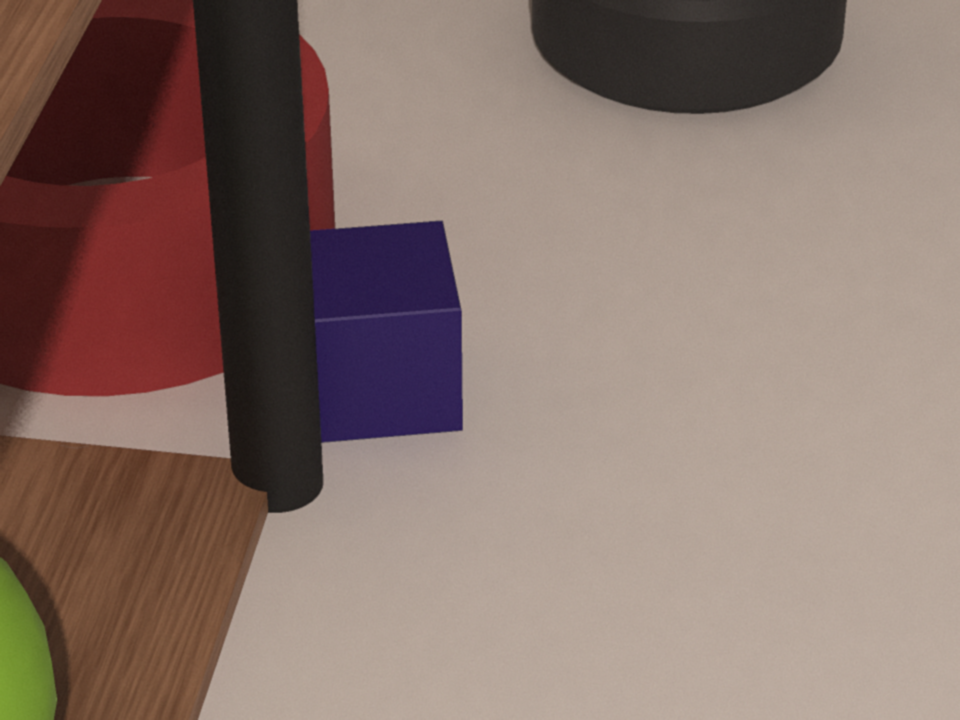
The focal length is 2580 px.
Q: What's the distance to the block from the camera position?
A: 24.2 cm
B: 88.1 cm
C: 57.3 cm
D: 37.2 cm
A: C
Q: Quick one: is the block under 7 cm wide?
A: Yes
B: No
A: A
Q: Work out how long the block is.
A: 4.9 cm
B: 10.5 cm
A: A
